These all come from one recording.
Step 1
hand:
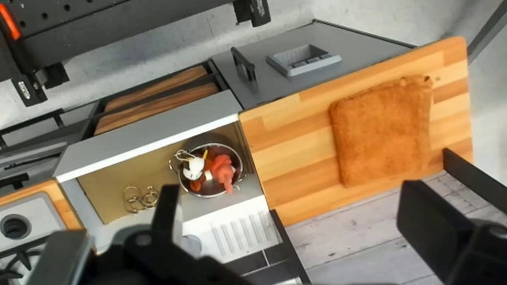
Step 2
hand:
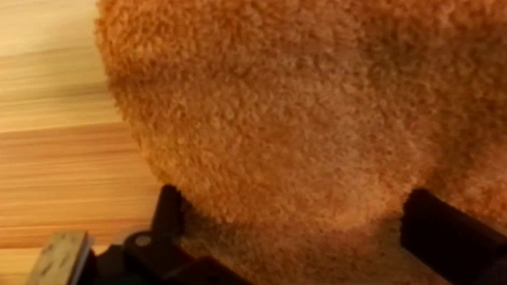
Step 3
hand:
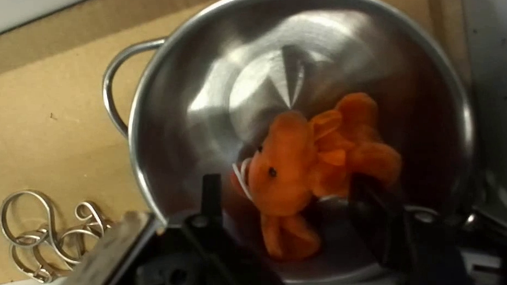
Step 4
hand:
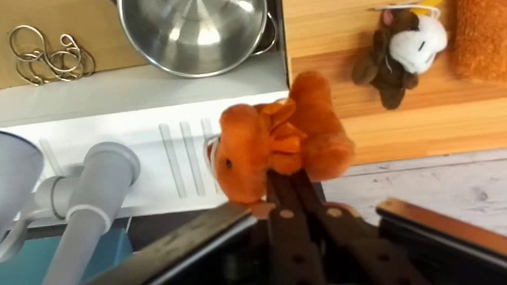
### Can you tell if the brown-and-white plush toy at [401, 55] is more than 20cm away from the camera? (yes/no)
Yes

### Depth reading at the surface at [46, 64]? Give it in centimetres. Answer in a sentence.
The distance between the camera and the surface at [46, 64] comes out to 40.2cm.

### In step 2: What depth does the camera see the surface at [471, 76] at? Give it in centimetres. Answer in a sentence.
The estimated depth of the surface at [471, 76] from the camera is 13.2cm.

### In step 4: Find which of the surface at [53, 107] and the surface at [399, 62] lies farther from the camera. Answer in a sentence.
Seen from the camera, of the surface at [53, 107] and the surface at [399, 62] the further one is the surface at [53, 107].

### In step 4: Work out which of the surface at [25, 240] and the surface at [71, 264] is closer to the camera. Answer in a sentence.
Between the surface at [25, 240] and the surface at [71, 264], the one that comes first in depth is the surface at [71, 264].

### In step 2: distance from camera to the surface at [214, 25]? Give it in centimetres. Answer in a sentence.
The camera depth at the surface at [214, 25] is 13.0cm.

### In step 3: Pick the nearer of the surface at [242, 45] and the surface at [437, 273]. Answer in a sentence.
In the depth comparison of the surface at [242, 45] and the surface at [437, 273], the closer one is the surface at [437, 273].

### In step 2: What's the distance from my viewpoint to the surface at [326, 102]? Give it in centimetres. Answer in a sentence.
The surface at [326, 102] lies at roughly 13.8cm from the camera.

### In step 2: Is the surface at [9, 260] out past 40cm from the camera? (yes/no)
No

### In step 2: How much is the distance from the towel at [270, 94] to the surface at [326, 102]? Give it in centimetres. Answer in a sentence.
The towel at [270, 94] and the surface at [326, 102] sit about 1.9cm from each other.

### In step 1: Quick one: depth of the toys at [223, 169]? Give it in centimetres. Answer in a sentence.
The toys at [223, 169] are at a depth of 74.4cm.

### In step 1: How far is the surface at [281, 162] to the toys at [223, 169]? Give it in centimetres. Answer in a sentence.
The distance from the surface at [281, 162] to the toys at [223, 169] is 11.2cm.

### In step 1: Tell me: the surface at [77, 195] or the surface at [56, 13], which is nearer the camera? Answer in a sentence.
Between the surface at [77, 195] and the surface at [56, 13], the one closer to the camera is the surface at [56, 13].

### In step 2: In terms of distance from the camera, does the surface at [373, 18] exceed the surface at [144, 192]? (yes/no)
No

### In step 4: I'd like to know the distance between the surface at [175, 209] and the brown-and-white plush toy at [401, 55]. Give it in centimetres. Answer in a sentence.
The actual distance between the surface at [175, 209] and the brown-and-white plush toy at [401, 55] is close to 24.1cm.

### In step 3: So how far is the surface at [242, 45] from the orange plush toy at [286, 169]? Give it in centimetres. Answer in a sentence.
The real-world distance between the surface at [242, 45] and the orange plush toy at [286, 169] is approximately 5.7cm.

